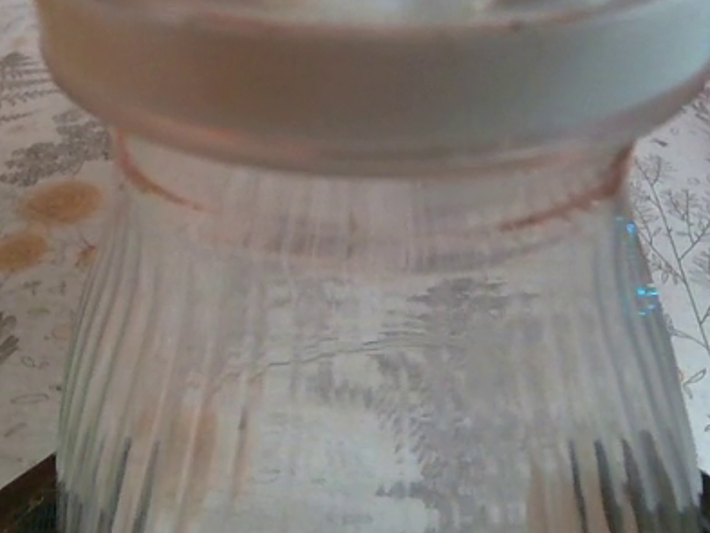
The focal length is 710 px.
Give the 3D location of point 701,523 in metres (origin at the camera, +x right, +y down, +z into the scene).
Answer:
(0.034, 0.025, 0.071)

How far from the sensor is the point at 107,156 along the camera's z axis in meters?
0.390

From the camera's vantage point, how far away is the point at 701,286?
310 millimetres

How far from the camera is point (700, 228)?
345mm

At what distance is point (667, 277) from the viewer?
31.5cm

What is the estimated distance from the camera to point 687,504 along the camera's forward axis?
0.075m

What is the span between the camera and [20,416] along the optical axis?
0.248 metres

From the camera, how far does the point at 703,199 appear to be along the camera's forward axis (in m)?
0.366

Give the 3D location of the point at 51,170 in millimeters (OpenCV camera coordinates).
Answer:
(-164, -52, 376)

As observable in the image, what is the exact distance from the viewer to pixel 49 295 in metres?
0.297

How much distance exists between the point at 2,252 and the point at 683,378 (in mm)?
294
